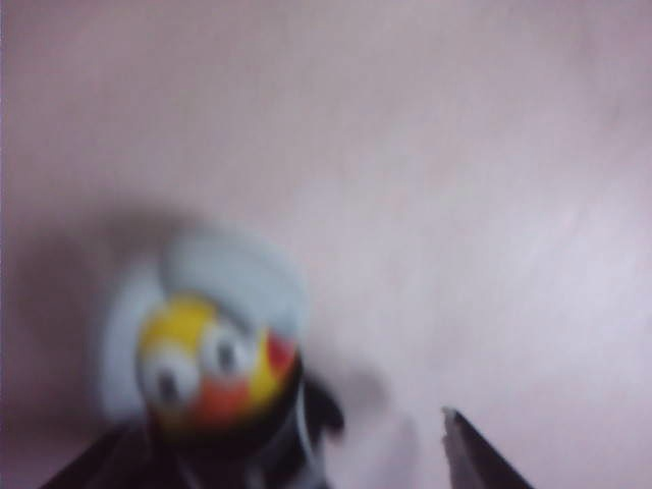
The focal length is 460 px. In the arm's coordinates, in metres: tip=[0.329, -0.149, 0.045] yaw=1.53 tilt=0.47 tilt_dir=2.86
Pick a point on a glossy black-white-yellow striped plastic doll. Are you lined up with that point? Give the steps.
Glossy black-white-yellow striped plastic doll: at (208, 371)
Spot straight below the gripper: (287, 404)
Offset right in the picture ≈ -0.016 m
Offset up in the picture ≈ 0.016 m
Picture right, in the arm's axes = (cos(yaw), sin(yaw)) = (cos(1.53), sin(1.53)) = (0.041, 0.999)
Picture up, in the arm's axes = (-sin(yaw), cos(yaw)) = (-0.999, 0.041)
Move = offset right * picture right + offset up * picture up = -0.016 * (0.041, 0.999) + 0.016 * (-0.999, 0.041) = (-0.017, -0.015) m
Goal = tip + move = (0.329, -0.149) + (-0.017, -0.015) = (0.312, -0.164) m
Distance to move = sqrt((-0.017)^2 + (-0.015)^2) = 0.023 m
Lined up (within 0.02 m)? 0.023 >= 0.02, so no
